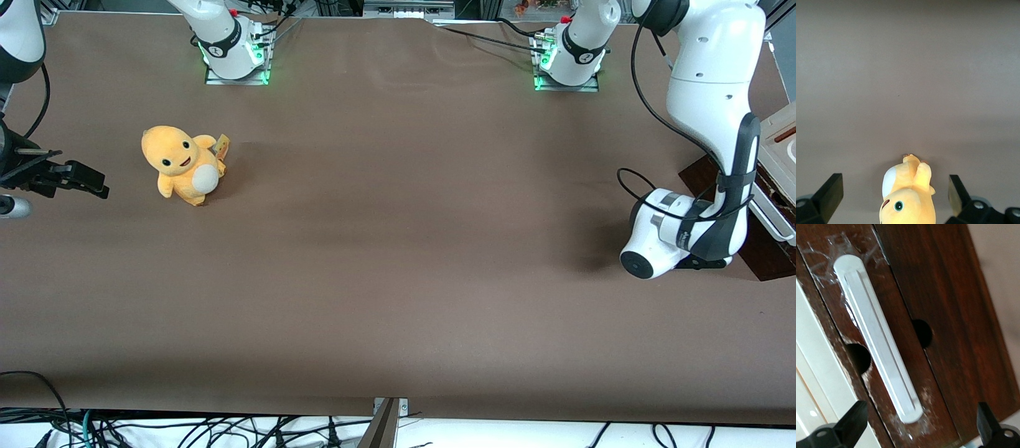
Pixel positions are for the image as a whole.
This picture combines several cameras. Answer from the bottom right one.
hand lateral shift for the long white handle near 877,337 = 2.0in to the left
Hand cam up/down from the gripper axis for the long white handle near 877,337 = Up
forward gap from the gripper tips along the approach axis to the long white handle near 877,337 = 2.0in
